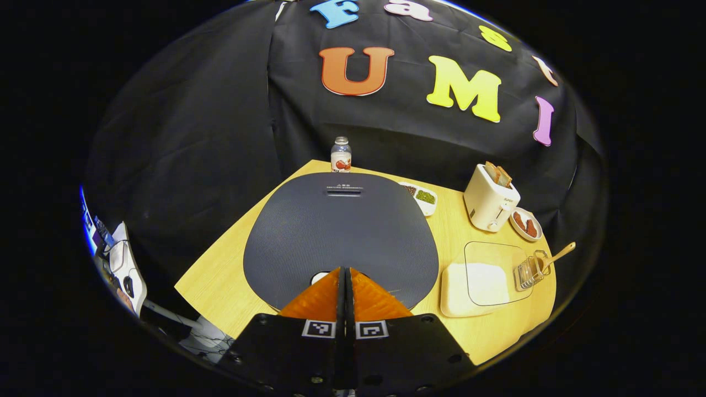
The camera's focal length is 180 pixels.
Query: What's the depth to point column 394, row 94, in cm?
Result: The z-distance from the camera to point column 394, row 94 is 53.6 centimetres.
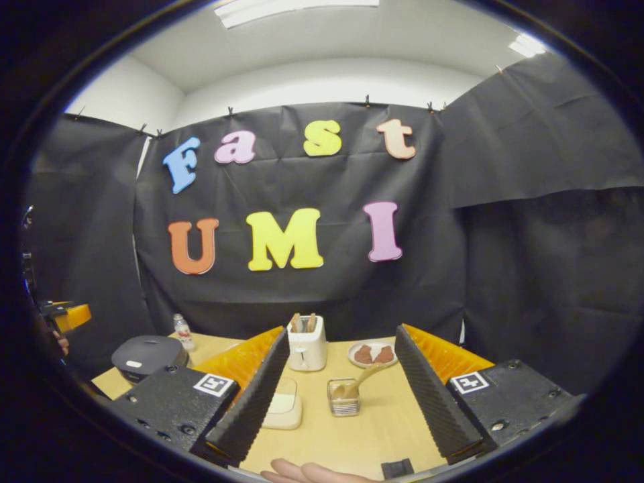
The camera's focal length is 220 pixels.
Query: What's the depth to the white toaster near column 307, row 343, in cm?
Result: The z-distance from the camera to the white toaster near column 307, row 343 is 60.9 centimetres.
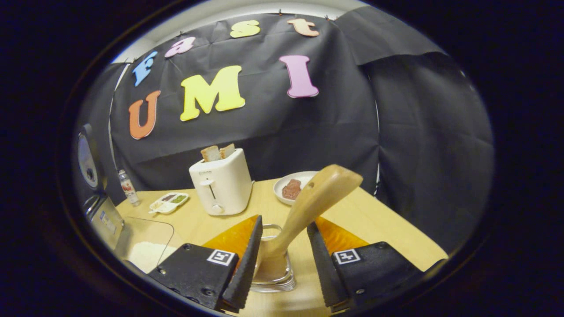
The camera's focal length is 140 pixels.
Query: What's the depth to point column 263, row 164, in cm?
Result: The z-distance from the camera to point column 263, row 164 is 67.0 centimetres.
